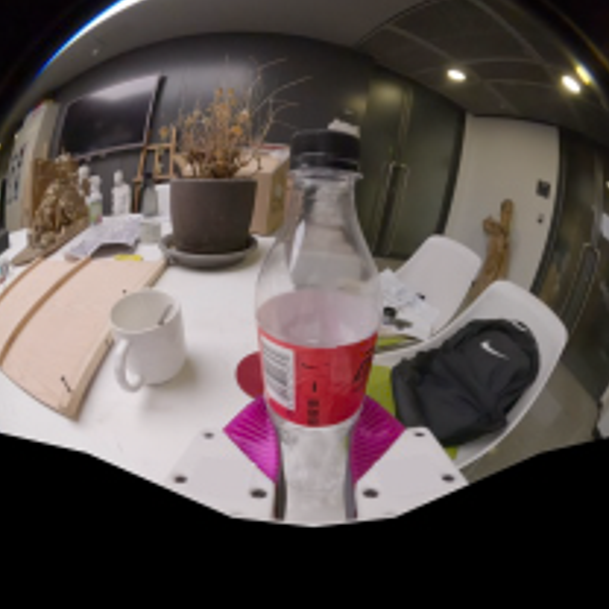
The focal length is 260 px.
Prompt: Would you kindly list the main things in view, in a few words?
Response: Bottle, mug, potted plant, chairs, backpack, table, screen

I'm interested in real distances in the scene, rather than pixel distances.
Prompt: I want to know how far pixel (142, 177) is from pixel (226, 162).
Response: 2304 millimetres

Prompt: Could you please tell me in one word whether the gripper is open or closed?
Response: Closed

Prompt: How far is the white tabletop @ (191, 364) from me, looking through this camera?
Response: 301 millimetres

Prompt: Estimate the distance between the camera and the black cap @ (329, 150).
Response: 70 millimetres

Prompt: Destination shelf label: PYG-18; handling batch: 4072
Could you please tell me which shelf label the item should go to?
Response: The item should go to the shelf labelled PYG-18.

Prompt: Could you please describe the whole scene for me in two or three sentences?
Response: This is an indoor room with a white table holding a white mug, a dark pot with a dried plant, some wooden panels and several small figures. In the foreground is a clear bottle with a red label, and white chairs stand to the right, one with a black backpack on it. A dark screen hangs on the far wall, and ceiling lights are on.

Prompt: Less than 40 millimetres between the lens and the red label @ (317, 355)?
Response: nope

